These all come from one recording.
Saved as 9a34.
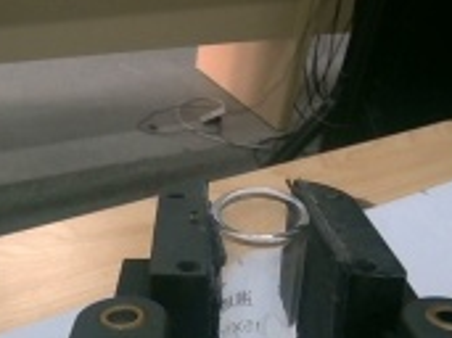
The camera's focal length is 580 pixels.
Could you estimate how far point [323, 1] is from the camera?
1.82 m
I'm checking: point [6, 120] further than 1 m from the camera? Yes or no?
yes
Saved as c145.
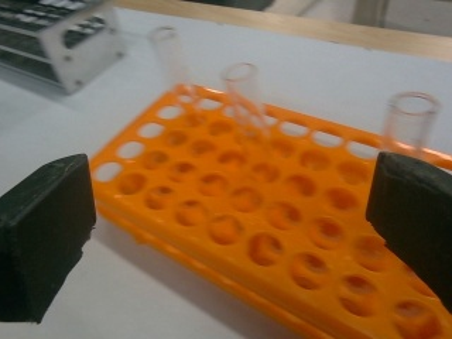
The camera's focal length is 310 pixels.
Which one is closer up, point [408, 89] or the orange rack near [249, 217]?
the orange rack near [249, 217]
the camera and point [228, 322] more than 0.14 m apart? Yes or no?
yes
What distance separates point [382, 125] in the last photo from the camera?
0.27 m
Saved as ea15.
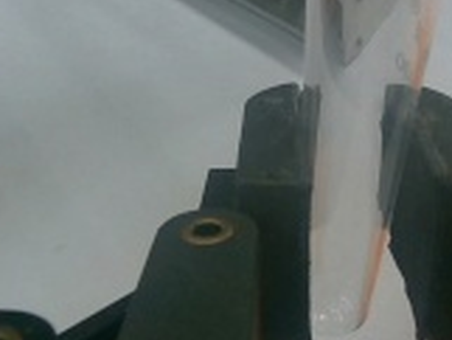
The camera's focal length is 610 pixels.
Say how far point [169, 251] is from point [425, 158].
0.04 m
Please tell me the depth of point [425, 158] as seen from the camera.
0.08 m
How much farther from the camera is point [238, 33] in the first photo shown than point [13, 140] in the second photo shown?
1.47 m
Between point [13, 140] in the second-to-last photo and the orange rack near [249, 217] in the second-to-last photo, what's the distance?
0.27 m
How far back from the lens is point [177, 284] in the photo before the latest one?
0.19 m
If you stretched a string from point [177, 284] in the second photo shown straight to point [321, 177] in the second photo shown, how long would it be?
0.11 m
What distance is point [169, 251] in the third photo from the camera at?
0.07 m
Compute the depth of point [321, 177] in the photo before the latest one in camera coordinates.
0.18 m
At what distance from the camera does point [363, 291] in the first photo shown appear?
0.08 m
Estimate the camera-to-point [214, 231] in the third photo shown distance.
0.08 m
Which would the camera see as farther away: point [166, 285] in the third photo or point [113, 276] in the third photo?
point [113, 276] in the third photo
